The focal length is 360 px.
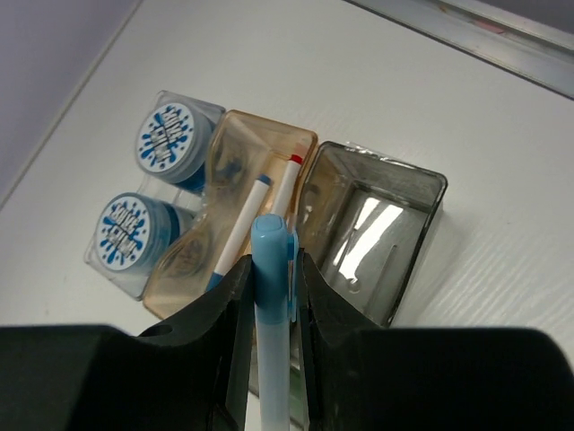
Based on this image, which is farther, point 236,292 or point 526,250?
point 526,250

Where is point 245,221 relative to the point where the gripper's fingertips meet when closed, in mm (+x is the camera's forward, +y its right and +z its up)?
(155, -32, 16)

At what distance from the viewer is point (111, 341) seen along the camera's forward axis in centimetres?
3.4

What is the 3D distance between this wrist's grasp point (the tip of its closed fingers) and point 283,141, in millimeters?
136

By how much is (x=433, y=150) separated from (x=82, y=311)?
382 mm

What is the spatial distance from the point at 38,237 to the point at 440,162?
473mm

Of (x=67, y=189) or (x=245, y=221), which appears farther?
(x=67, y=189)

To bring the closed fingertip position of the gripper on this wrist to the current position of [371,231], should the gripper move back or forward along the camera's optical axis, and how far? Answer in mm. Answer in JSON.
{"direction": "forward", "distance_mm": 116}

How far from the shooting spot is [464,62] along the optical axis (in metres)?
0.27

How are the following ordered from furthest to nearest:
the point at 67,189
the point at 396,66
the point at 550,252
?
the point at 67,189
the point at 396,66
the point at 550,252

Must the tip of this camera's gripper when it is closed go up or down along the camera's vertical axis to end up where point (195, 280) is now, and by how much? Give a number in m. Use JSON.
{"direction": "down", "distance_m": 0.032}

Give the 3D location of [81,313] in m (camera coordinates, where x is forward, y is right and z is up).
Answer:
(0.381, -0.225, -0.104)

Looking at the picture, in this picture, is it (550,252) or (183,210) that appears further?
(183,210)

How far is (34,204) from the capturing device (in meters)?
0.47

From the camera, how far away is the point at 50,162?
1.544 ft

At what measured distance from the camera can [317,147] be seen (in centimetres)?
23.2

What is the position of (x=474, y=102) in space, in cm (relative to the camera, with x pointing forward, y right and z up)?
(25.7, 13.6, 8.4)

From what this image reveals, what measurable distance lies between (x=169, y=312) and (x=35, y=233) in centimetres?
29.9

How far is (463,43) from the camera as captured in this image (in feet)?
0.91

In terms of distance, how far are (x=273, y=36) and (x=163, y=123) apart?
154 millimetres

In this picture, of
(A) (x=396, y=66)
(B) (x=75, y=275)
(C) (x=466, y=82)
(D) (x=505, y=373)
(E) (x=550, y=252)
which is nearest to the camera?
(D) (x=505, y=373)

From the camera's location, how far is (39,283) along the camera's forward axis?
423 millimetres

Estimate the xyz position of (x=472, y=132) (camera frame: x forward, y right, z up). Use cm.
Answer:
(25.3, 13.2, 6.1)

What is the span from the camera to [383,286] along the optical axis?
25.3 centimetres

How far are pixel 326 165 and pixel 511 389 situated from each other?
216mm

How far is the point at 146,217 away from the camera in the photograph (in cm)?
26.8

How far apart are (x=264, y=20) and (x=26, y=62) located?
0.31m
